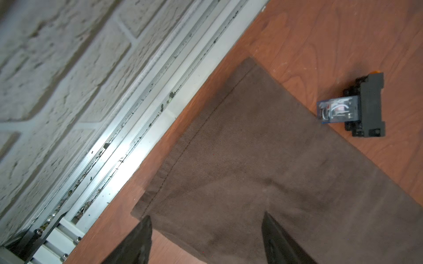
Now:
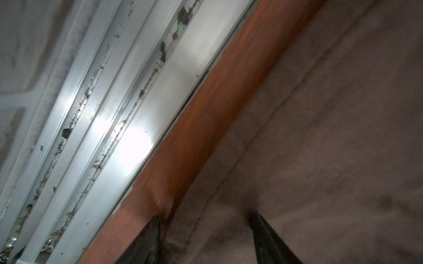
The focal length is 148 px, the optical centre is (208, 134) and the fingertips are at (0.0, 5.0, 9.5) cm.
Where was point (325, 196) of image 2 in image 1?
[233, 173]
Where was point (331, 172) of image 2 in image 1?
[234, 161]
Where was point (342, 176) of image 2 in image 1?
[241, 164]
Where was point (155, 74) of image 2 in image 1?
[157, 116]
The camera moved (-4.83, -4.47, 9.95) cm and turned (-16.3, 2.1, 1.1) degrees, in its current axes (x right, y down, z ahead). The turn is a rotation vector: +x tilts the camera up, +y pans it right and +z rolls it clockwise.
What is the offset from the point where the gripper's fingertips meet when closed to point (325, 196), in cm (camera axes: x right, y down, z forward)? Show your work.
Same point in image 1: (233, 173)
Lens distortion: small
Without the rotation = (233, 173) rotated by (16.3, -2.1, -1.1) degrees = (227, 130)
Shift in x = 227 − 325 = -98 px
Pixels from centre = 227 − 208 = 19 px
Depth = (focal length × move right − pixels from centre × move ahead) ÷ shift = (148 × (-4.83) − 19 × 9.95) ÷ (-98) = (-714.84 − 189.05) ÷ (-98) = -903.89 ÷ (-98) = 9.2 cm
Right of the camera ≈ 7.3 cm
Down from the camera ≈ 3.6 cm
From the fingertips = (right, down, depth) − fingertips = (7.3, 3.6, 9.2) − (0.0, 5.0, 9.5) = (7.3, -1.4, -0.3) cm
Between the fingers? no
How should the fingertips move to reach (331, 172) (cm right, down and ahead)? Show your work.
Same point in image 1: (234, 161)
Lens distortion: small
Without the rotation = (234, 161) rotated by (16.3, -2.1, -1.1) degrees = (228, 118)
Shift in x = 228 − 331 = -103 px
Pixels from centre = 228 − 208 = 20 px
Depth = (focal length × move right − pixels from centre × move ahead) ÷ shift = (148 × (-4.83) − 20 × 9.95) ÷ (-103) = (-714.84 − 199) ÷ (-103) = -913.84 ÷ (-103) = 8.9 cm
Right of the camera ≈ 7.4 cm
Down from the camera ≈ 2.1 cm
From the fingertips = (right, down, depth) − fingertips = (7.4, 2.1, 8.9) − (0.0, 5.0, 9.5) = (7.4, -2.9, -0.6) cm
Between the fingers? no
